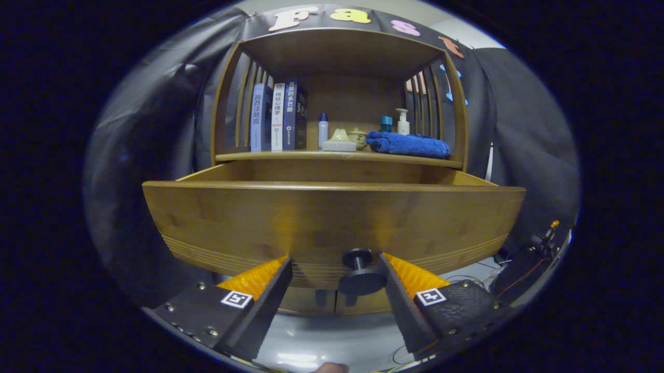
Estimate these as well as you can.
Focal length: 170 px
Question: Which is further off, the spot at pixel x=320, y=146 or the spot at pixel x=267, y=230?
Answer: The spot at pixel x=320, y=146

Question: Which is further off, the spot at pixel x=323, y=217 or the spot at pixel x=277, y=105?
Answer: The spot at pixel x=277, y=105

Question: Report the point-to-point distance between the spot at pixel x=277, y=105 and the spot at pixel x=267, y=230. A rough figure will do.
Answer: 449 millimetres

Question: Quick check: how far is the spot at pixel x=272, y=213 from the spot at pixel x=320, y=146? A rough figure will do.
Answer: 430 millimetres

